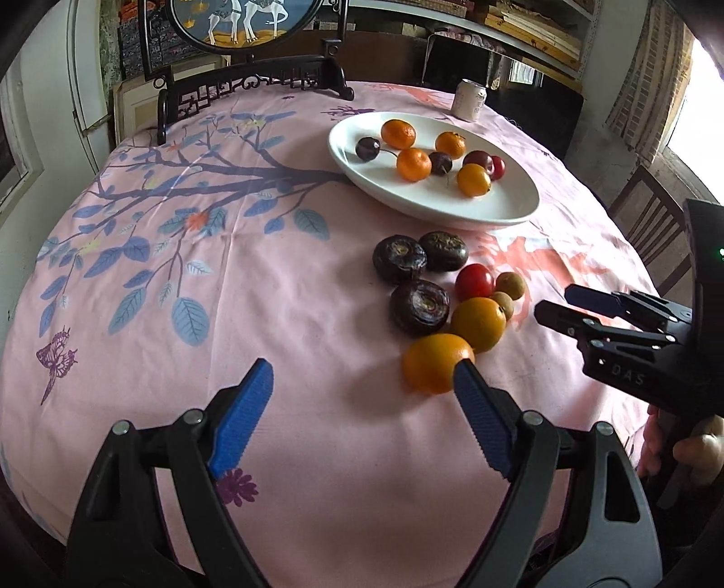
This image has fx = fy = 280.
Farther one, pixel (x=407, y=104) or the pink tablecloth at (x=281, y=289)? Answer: Pixel (x=407, y=104)
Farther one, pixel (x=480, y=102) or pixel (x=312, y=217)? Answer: Pixel (x=480, y=102)
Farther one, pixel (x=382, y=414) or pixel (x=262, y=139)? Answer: Pixel (x=262, y=139)
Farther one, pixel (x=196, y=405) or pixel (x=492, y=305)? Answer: Pixel (x=492, y=305)
